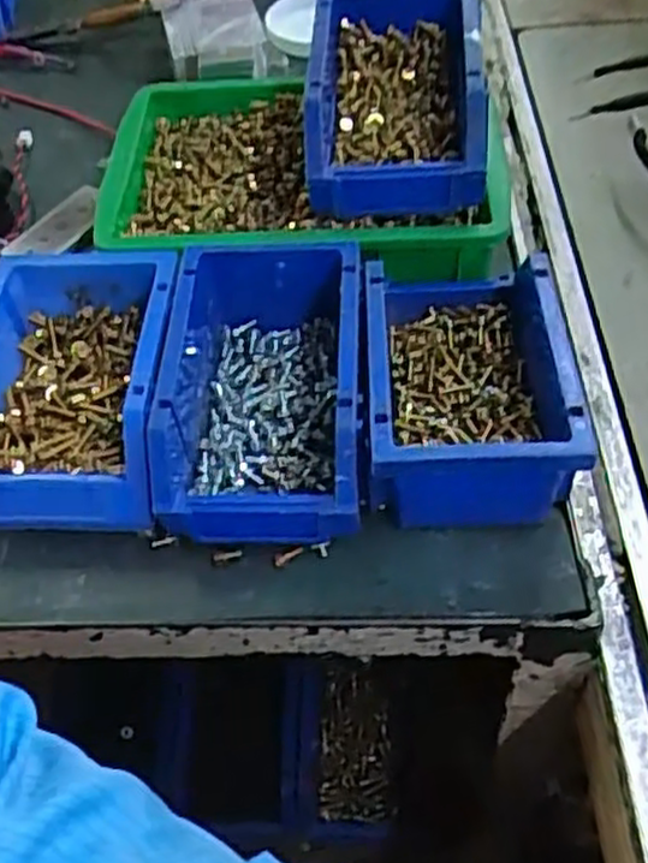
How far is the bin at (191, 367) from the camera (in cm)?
47.9
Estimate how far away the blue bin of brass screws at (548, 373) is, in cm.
47.8
